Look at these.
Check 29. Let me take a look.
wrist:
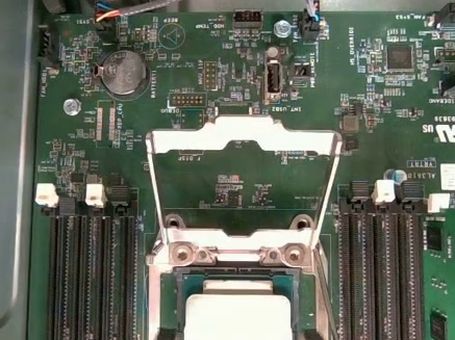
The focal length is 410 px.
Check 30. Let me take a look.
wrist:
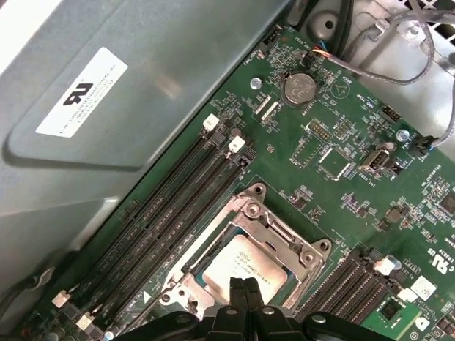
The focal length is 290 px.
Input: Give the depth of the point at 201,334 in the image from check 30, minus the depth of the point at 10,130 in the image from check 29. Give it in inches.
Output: -2.7
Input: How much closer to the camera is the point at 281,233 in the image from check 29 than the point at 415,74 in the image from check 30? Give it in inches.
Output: 1.3
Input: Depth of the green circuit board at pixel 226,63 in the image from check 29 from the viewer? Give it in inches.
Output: 7.3
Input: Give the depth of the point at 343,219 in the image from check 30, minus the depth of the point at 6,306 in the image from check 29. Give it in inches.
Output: 1.0
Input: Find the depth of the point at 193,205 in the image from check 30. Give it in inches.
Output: 7.4
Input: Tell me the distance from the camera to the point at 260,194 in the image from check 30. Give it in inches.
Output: 7.4
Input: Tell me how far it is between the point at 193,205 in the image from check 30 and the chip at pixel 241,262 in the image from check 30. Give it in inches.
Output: 1.9
